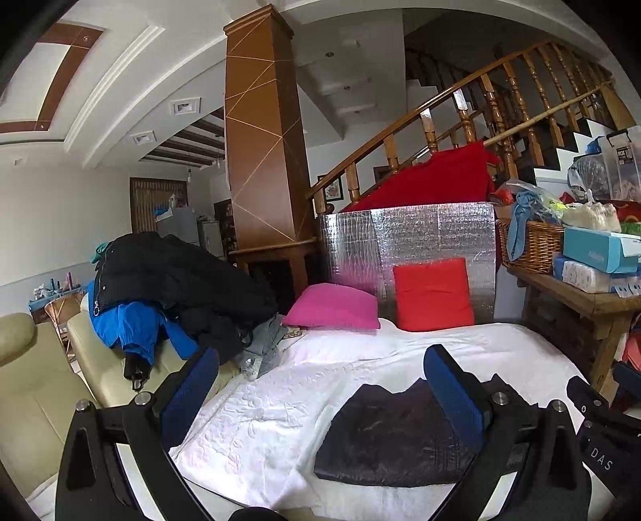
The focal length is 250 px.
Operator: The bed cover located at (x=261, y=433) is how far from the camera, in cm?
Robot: Looks like 53.7 cm.
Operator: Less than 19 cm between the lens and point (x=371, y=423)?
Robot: no
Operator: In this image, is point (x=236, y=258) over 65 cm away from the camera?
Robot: yes
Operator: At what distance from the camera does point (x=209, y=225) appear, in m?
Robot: Approximately 4.434 m.
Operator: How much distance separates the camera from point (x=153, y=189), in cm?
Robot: That's 349.3 cm.
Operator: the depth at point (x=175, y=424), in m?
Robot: I'd say 0.069 m.
